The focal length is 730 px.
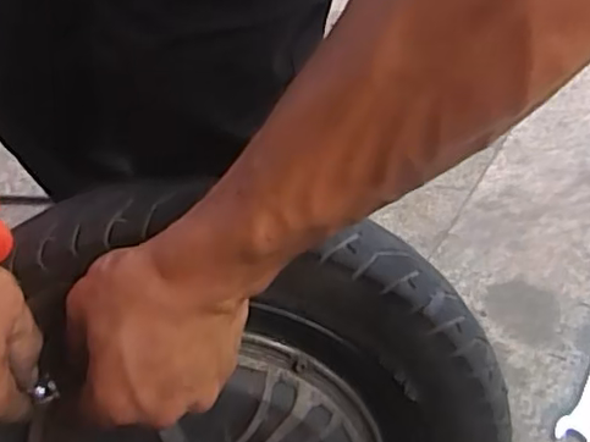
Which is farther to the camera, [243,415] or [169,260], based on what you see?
[243,415]

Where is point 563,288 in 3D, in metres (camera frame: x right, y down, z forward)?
(0.299, 0.077, 0.829)

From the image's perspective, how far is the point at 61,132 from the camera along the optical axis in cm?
51.9

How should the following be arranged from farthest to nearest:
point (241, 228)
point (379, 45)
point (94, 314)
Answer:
1. point (94, 314)
2. point (241, 228)
3. point (379, 45)

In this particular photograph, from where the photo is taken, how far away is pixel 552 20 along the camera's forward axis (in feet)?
0.734

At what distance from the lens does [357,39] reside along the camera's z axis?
26.6 cm

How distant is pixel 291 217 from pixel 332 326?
0.120 m

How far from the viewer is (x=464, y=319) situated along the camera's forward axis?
395 millimetres

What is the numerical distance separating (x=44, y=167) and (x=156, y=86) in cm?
23.0

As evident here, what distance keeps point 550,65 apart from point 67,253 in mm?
237

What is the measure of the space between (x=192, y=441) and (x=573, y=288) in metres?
0.565

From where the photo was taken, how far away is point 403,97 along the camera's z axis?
0.823 feet

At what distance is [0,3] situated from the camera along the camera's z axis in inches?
17.96

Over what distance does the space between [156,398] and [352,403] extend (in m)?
0.130

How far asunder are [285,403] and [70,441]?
0.411ft

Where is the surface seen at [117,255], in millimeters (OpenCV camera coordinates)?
(-81, 16, 328)

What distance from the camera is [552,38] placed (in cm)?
22.7

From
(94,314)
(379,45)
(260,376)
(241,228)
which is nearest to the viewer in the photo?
(379,45)

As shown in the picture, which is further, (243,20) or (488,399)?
(488,399)

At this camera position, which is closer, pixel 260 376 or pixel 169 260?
pixel 169 260

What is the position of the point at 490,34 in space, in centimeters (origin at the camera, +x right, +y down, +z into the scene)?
(5.9, -5.6, 22.9)

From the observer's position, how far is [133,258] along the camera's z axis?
0.318 metres

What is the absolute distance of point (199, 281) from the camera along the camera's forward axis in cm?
31.1
